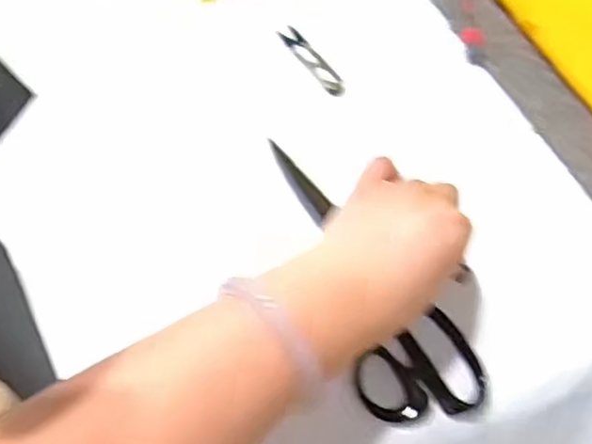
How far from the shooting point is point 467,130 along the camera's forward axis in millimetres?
545

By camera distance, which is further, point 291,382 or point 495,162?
point 495,162

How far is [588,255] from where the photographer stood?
0.482 metres

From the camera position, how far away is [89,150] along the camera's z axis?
1.618 feet

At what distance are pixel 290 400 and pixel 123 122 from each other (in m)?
0.282

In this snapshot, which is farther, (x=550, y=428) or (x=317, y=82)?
(x=317, y=82)

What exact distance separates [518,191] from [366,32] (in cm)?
21.6

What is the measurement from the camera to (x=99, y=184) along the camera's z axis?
1.622ft

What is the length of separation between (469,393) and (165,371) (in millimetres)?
212

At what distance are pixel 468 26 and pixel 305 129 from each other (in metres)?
0.193

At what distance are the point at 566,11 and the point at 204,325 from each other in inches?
17.17

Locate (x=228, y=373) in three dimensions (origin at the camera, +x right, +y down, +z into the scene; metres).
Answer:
(-0.032, 0.072, 0.312)

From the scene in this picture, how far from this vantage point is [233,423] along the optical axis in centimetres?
30.5

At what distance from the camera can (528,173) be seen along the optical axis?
1.705 feet

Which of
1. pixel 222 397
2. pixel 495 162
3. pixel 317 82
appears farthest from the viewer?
pixel 317 82

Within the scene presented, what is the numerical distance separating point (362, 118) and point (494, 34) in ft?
0.505

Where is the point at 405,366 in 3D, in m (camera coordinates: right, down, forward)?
(0.071, 0.094, 0.430)

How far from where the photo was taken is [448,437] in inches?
16.52

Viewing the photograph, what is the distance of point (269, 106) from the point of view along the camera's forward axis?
554 millimetres

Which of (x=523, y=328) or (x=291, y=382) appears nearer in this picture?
(x=291, y=382)

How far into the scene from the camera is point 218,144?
530 mm

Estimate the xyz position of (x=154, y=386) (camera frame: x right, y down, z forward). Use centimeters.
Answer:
(-6.5, 7.5, 29.7)

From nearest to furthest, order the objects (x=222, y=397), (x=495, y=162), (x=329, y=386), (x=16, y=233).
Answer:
(x=222, y=397) → (x=329, y=386) → (x=16, y=233) → (x=495, y=162)
